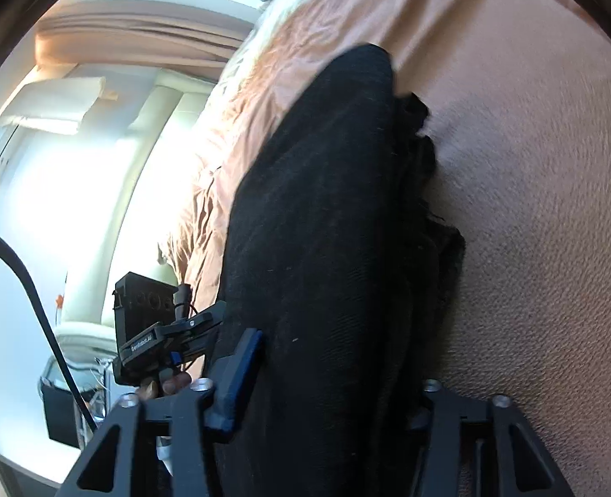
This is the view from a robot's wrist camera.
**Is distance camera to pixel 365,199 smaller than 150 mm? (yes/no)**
yes

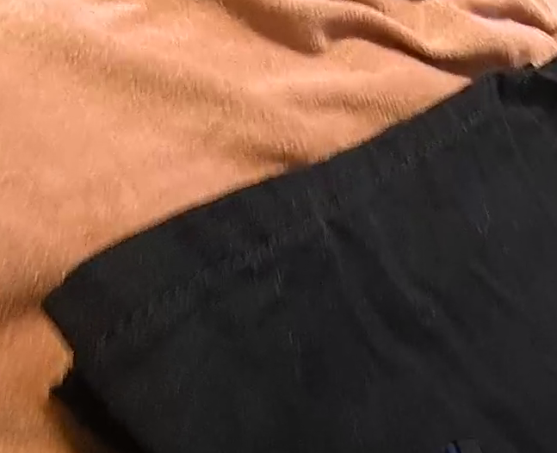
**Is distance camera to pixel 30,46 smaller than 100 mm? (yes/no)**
no

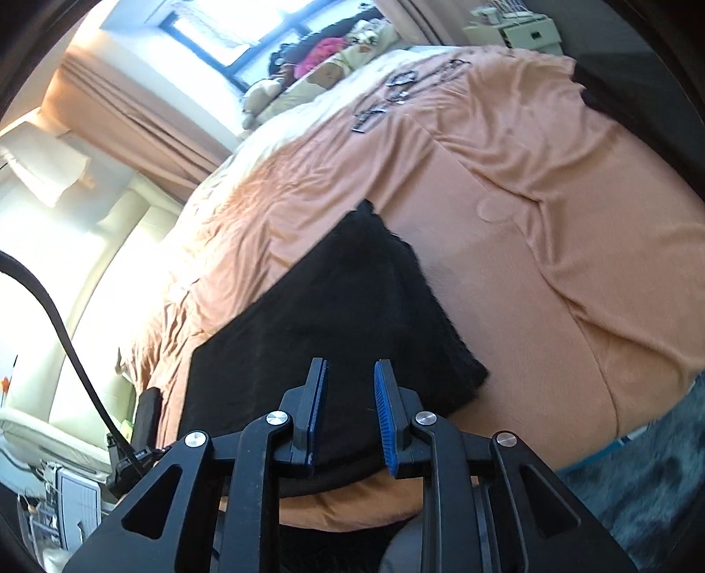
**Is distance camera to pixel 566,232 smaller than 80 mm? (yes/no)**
no

